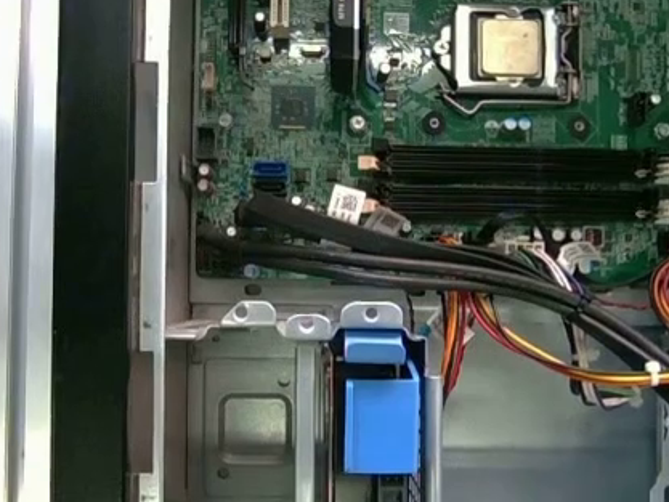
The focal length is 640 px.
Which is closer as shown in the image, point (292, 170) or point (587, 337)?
point (587, 337)

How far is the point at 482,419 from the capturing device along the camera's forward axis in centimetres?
32.8

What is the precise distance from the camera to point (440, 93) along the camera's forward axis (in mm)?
325

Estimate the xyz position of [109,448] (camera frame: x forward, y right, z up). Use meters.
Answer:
(0.155, -0.056, -0.049)

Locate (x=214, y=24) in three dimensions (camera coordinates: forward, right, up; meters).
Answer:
(0.325, -0.060, 0.113)

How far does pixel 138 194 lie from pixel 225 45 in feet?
0.597

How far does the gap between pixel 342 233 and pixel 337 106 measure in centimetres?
9.9

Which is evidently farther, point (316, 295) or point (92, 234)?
point (316, 295)

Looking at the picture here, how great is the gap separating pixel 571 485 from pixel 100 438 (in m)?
0.263

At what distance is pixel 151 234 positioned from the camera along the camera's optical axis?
166mm

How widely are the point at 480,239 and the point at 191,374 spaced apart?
0.160 metres

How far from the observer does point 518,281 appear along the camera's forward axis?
0.255m

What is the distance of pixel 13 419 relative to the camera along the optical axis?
325mm

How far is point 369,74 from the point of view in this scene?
1.055 feet

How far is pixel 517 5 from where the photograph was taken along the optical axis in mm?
328

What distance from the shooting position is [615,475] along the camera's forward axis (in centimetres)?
32.9

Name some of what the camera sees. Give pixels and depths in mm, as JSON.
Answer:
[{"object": "bare CPU", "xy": [515, 45], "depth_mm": 324}]

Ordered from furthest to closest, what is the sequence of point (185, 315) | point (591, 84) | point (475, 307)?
point (591, 84) > point (185, 315) > point (475, 307)
